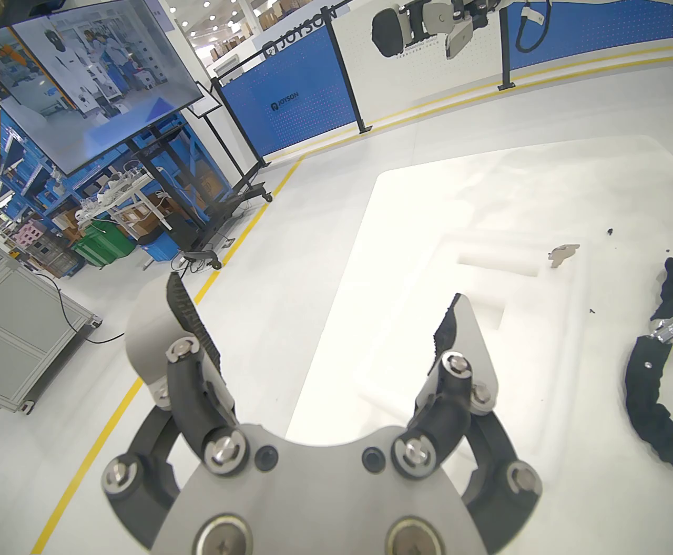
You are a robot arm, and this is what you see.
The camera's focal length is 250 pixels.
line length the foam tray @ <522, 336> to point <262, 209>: 2.54 meters
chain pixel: No chain visible
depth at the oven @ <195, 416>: Can't see any oven
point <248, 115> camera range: 3.16 meters
